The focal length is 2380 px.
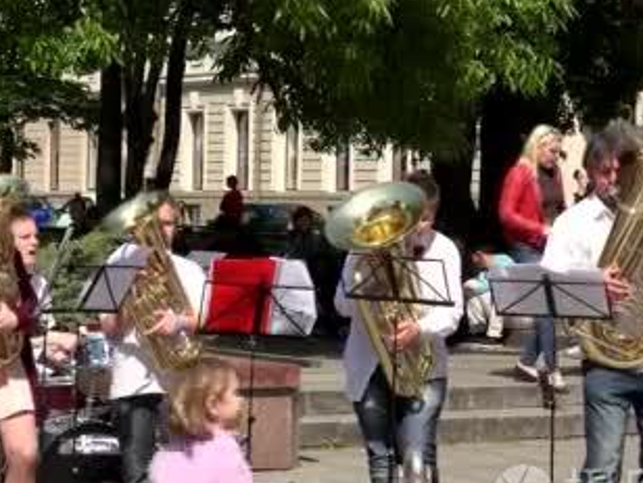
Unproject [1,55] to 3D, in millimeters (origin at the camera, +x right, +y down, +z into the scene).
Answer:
(-2547, -1477, 18909)

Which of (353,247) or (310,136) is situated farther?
(310,136)

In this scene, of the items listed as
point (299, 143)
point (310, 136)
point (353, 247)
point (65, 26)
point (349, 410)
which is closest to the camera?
point (353, 247)

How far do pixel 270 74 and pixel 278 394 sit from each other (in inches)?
307

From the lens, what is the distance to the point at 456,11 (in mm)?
19409

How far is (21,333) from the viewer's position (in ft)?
29.7

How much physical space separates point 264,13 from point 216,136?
47.9 m

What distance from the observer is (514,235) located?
1627 cm

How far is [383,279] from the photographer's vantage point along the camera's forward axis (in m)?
9.64

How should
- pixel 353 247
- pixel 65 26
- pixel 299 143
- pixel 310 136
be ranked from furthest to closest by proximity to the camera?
1. pixel 299 143
2. pixel 310 136
3. pixel 65 26
4. pixel 353 247

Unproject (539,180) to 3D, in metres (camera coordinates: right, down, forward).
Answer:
(1.51, -0.42, 16.50)

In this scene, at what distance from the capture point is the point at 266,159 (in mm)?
64234

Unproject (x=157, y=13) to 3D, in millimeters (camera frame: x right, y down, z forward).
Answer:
(-1283, -1782, 18627)

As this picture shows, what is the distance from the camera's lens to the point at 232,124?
65413 mm

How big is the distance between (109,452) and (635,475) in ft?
7.36

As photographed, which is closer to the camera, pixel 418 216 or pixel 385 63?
pixel 418 216

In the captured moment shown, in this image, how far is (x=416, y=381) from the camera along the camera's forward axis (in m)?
9.88

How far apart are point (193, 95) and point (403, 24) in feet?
158

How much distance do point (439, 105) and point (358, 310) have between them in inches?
408

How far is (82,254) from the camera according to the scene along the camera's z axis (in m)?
15.3

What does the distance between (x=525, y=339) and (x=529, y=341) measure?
83 centimetres

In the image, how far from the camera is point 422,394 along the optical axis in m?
9.92

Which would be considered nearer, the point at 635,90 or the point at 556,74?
the point at 556,74
